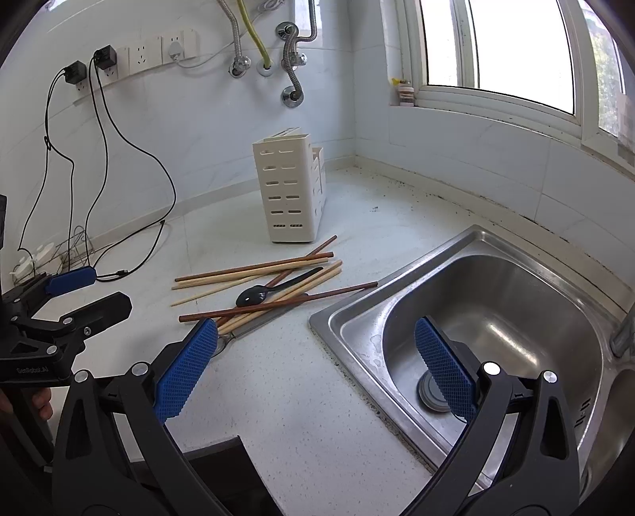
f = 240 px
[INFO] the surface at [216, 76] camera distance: 45 cm
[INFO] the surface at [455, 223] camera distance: 42 cm
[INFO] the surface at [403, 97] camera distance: 53 cm
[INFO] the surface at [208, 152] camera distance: 54 cm
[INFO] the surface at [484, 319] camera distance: 37 cm
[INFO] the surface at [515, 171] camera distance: 34 cm
